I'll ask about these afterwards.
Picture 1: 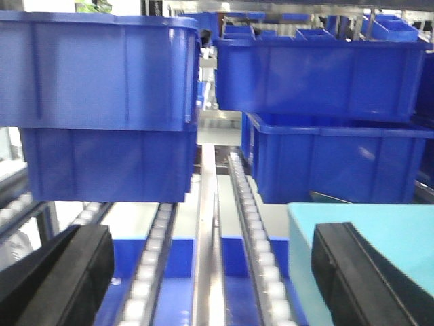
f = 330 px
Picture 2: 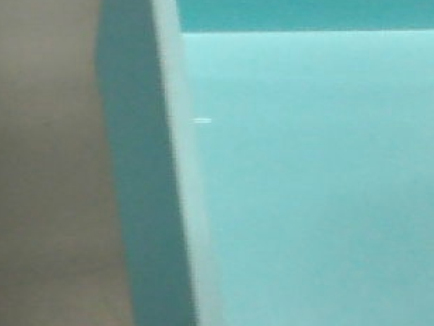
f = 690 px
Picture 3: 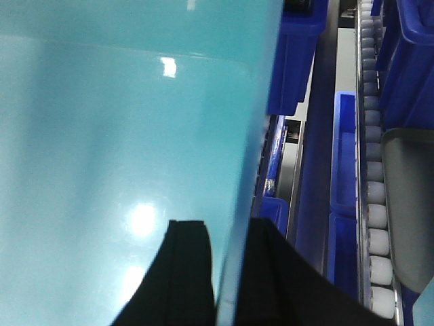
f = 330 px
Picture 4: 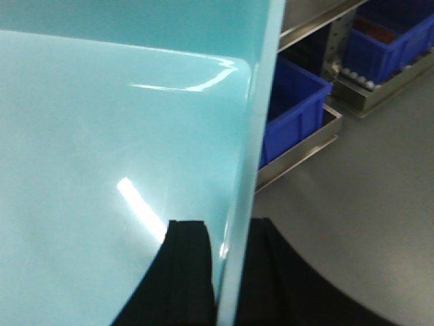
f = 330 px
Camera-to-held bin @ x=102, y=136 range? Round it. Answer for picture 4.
~0.20 m
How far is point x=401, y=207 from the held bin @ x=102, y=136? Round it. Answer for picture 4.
~1.09 m
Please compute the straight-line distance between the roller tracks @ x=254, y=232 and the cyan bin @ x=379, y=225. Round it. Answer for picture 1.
~0.23 m
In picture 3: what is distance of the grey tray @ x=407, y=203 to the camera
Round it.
~0.44 m
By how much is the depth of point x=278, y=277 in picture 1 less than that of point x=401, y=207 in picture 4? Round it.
0.57 m
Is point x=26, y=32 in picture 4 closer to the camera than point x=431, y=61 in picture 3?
yep
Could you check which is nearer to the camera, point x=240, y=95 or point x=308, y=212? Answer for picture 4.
point x=240, y=95
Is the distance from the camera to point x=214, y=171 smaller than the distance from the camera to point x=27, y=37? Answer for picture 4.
yep
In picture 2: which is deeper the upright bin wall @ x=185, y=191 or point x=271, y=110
point x=271, y=110
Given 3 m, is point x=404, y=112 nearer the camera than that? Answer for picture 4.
yep
